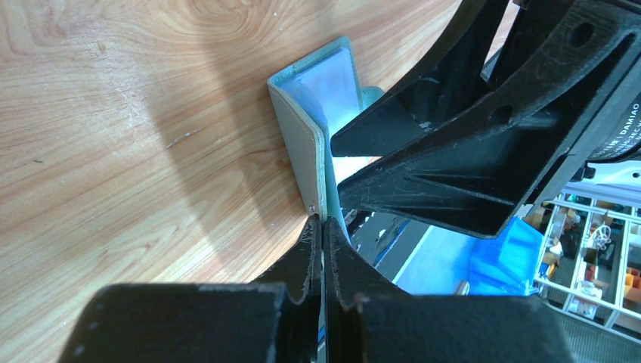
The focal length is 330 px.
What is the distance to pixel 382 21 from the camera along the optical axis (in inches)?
10.05

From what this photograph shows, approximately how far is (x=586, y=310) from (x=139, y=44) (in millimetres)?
5058

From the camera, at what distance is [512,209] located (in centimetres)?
14.4

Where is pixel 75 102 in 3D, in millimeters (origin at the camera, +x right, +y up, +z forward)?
(-93, 30, 119)

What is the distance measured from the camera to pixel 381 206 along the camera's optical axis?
162 millimetres

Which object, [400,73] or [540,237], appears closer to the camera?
[400,73]

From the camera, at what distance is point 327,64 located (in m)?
0.208

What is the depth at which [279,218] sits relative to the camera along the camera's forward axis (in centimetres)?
21.8

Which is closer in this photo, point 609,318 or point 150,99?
point 150,99

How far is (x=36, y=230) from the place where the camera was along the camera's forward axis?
0.119 m

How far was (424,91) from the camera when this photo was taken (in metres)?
0.172

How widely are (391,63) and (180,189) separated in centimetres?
20.6

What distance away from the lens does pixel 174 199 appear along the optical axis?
0.157 m

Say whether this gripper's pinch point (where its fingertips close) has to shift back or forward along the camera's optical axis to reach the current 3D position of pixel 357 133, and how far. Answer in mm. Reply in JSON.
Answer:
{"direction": "forward", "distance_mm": 37}

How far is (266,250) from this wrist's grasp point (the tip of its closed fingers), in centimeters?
8.0

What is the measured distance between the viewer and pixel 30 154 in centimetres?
11.3

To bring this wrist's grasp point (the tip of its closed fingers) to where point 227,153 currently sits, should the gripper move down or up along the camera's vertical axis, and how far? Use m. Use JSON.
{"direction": "up", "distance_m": 0.034}

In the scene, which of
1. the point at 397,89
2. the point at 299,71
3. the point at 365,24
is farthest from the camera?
the point at 365,24

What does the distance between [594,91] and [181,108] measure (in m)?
0.162

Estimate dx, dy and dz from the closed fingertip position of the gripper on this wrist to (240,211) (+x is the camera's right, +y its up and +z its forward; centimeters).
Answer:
(-4.9, 0.2, 4.1)

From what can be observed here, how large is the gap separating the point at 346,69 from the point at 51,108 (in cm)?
16.4

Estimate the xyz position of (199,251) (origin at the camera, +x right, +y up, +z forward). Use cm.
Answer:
(-6.8, -3.6, 17.5)

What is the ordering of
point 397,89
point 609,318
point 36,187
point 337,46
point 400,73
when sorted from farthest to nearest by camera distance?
point 609,318 → point 400,73 → point 337,46 → point 397,89 → point 36,187

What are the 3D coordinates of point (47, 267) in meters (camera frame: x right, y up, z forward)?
(-0.107, -0.032, 0.124)

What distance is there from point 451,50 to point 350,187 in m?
0.084

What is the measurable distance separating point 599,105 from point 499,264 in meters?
0.634

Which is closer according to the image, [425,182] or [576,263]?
[425,182]
